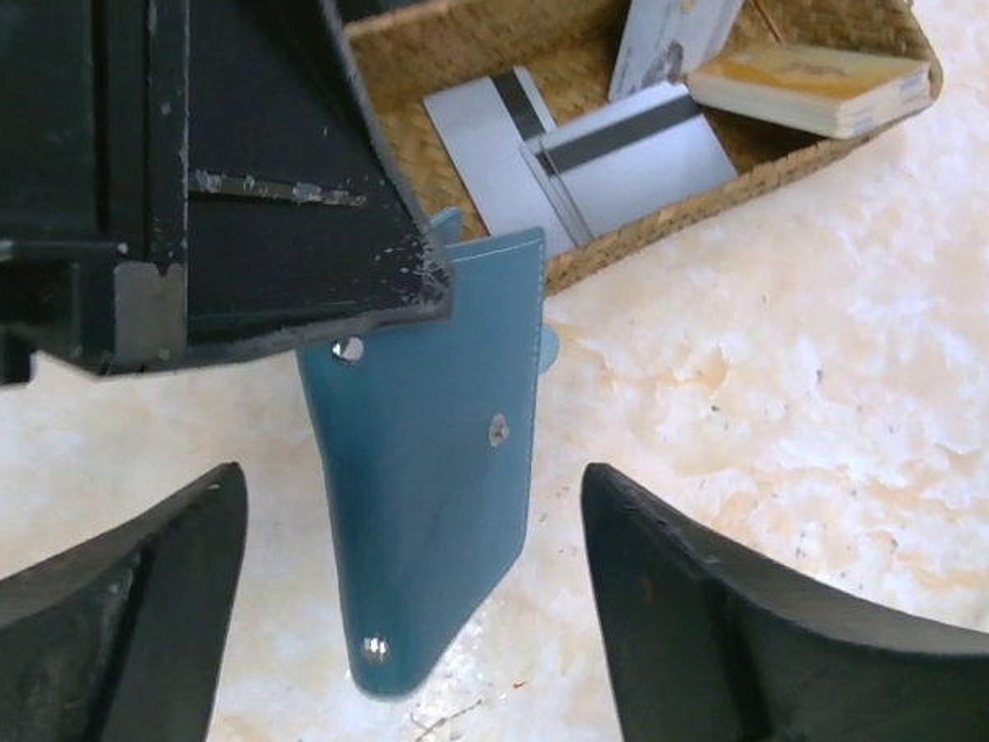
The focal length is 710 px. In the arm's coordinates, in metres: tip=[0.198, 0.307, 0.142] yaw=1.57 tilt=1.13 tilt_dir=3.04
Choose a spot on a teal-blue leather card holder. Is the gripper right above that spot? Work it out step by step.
Teal-blue leather card holder: pixel (420, 393)
Where the gripper would land: (408, 481)
Gap right in the image ≈ 0.002 m
Gap up in the image ≈ 0.019 m
Image right, in the arm's axes = (cos(yaw), sin(yaw)) = (cos(1.57), sin(1.57)) = (0.001, 1.000)
Image up, in the arm's axes = (-sin(yaw), cos(yaw)) = (-1.000, 0.001)
Move = gap right × image right + gap up × image up = 0.002 × (0.001, 1.000) + 0.019 × (-1.000, 0.001) = (-0.019, 0.002) m
New position = tip + move = (0.198, 0.307) + (-0.019, 0.002) = (0.179, 0.309) m
Distance to move = √((-0.019)² + 0.002²) = 0.019 m
Lined up (within 0.02 m)? 0.019 < 0.02, so yes
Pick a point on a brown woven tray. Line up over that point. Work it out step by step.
Brown woven tray: pixel (537, 25)
Where the gripper would land: (408, 481)
Gap right in the image ≈ 0.066 m
Gap up in the image ≈ 0.195 m
Image right, in the arm's axes = (cos(yaw), sin(yaw)) = (cos(1.57), sin(1.57)) = (0.001, 1.000)
Image up, in the arm's axes = (-sin(yaw), cos(yaw)) = (-1.000, 0.001)
Move = gap right × image right + gap up × image up = 0.066 × (0.001, 1.000) + 0.195 × (-1.000, 0.001) = (-0.195, 0.066) m
New position = tip + move = (0.198, 0.307) + (-0.195, 0.066) = (0.003, 0.373) m
Distance to move = √((-0.195)² + 0.066²) = 0.206 m
Lined up to begin with (within 0.02 m)? 0.206 ≥ 0.02, so no
